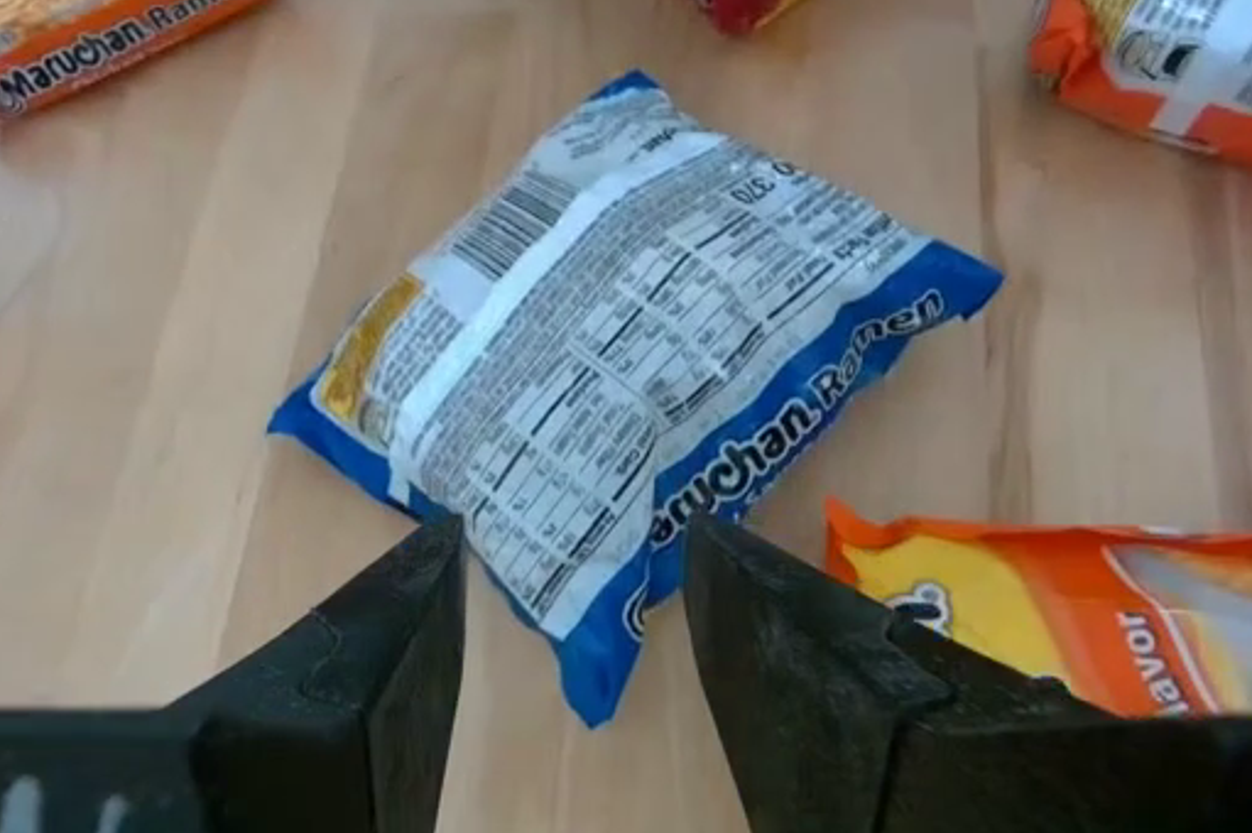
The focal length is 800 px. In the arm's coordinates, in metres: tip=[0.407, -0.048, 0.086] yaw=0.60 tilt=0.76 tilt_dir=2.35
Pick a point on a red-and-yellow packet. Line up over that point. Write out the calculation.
Red-and-yellow packet: at (1130, 611)
Spot straight below the gripper: (607, 628)
Offset right in the picture: about 0.098 m
Offset up in the picture: about 0.000 m
Picture right, in the arm's axes = (cos(yaw), sin(yaw)) = (cos(0.60), sin(0.60)) = (0.825, 0.565)
Picture up, in the arm's axes = (-sin(yaw), cos(yaw)) = (-0.565, 0.825)
Move = offset right * picture right + offset up * picture up = 0.098 * (0.825, 0.565) + 0.000 * (-0.565, 0.825) = (0.081, 0.055) m
Target = tip + move = (0.407, -0.048) + (0.081, 0.055) = (0.488, 0.007) m
Distance to move = sqrt(0.081^2 + 0.055^2) = 0.098 m
Lined up to begin with (within 0.02 m)? 0.098 >= 0.02, so no
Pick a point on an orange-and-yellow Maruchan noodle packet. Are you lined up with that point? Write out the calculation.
Orange-and-yellow Maruchan noodle packet: at (37, 35)
Spot straight below the gripper: (607, 628)
Offset right in the picture: about -0.182 m
Offset up in the picture: about 0.200 m
Picture right, in the arm's axes = (cos(yaw), sin(yaw)) = (cos(0.60), sin(0.60)) = (0.825, 0.565)
Picture up, in the arm's axes = (-sin(yaw), cos(yaw)) = (-0.565, 0.825)
Move = offset right * picture right + offset up * picture up = -0.182 * (0.825, 0.565) + 0.200 * (-0.565, 0.825) = (-0.263, 0.062) m
Target = tip + move = (0.407, -0.048) + (-0.263, 0.062) = (0.144, 0.014) m
Distance to move = sqrt((-0.263)^2 + 0.062^2) = 0.270 m
Lined up (within 0.02 m)? 0.270 >= 0.02, so no
